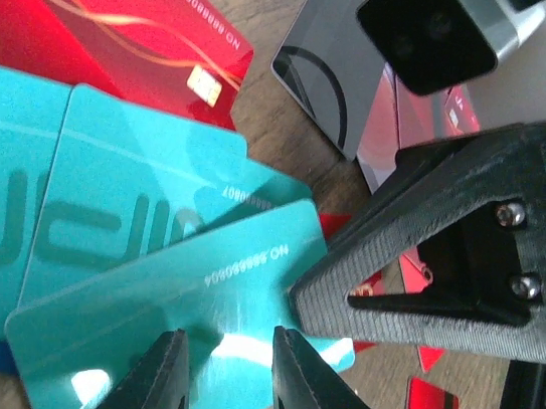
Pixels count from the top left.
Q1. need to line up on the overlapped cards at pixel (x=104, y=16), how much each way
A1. 1.3 inches to the left / 2.9 inches up

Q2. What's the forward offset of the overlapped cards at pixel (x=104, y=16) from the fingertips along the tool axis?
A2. about 1.6 inches

